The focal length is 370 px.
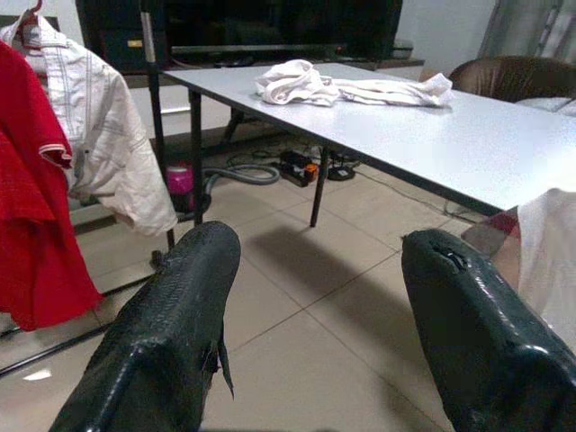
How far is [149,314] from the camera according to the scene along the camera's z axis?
2.42 inches

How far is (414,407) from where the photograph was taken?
0.912 meters

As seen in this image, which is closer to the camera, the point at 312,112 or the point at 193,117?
the point at 312,112

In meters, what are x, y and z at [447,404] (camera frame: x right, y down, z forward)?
(0.033, 0.040, 0.076)

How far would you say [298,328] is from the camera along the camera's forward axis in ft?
3.633

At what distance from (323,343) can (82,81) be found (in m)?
0.890

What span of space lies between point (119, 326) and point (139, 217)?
34.02 inches

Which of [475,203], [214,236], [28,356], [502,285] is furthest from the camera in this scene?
[28,356]

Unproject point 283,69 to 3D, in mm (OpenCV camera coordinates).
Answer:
(-12, -306, 773)

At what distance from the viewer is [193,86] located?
85.6cm

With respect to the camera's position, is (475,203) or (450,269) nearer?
(450,269)

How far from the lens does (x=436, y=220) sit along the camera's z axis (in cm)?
163.9

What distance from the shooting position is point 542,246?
1.080 feet

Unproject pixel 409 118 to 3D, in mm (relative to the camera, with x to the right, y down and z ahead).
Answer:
(248, -197, 749)

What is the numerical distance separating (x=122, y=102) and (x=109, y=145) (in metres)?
0.111

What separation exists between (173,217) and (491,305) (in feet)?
2.969

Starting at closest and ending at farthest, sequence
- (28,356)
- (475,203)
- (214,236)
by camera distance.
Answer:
(214,236)
(475,203)
(28,356)

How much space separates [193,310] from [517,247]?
36.6 cm

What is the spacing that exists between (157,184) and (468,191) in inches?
26.09

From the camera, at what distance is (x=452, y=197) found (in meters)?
0.462

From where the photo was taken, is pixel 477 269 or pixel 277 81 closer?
pixel 477 269

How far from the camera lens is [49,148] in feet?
2.134

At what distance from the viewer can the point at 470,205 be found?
0.447 metres
